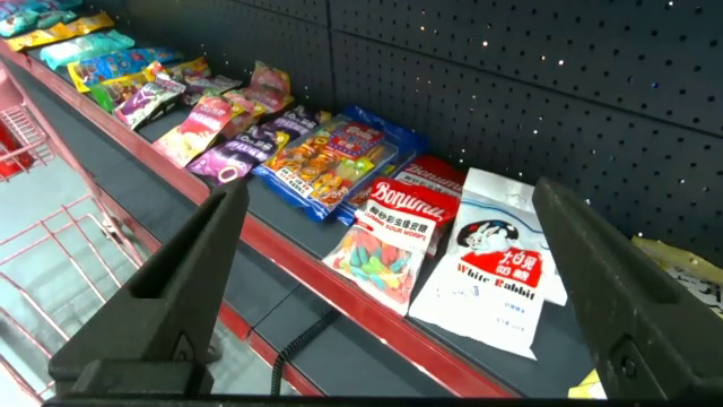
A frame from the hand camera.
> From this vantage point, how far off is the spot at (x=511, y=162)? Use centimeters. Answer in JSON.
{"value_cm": 57.3}
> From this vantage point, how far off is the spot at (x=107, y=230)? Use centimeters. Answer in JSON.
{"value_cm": 108.2}
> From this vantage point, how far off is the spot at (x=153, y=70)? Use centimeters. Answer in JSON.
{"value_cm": 87.2}
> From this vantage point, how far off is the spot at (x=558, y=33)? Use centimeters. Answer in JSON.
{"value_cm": 43.8}
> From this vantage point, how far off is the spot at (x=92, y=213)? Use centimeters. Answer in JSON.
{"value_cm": 113.4}
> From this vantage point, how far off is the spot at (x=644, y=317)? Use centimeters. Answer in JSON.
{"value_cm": 7.4}
